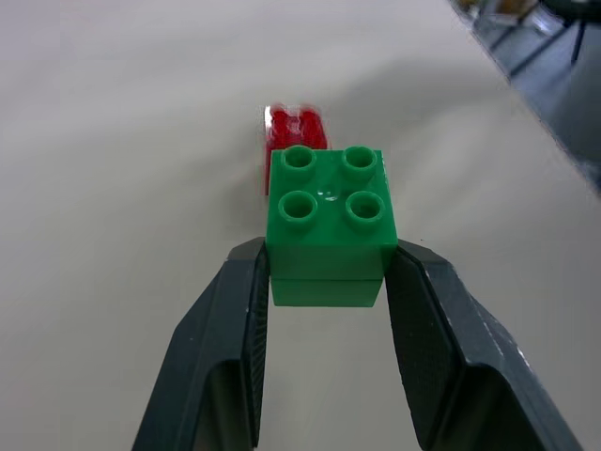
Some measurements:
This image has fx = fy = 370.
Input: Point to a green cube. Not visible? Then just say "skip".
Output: [329, 225]
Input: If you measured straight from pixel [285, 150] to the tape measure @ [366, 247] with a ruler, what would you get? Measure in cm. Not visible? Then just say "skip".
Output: skip
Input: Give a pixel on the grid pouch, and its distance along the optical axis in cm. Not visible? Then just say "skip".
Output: skip
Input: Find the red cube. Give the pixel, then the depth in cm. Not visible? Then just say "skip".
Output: [293, 132], 21.1cm
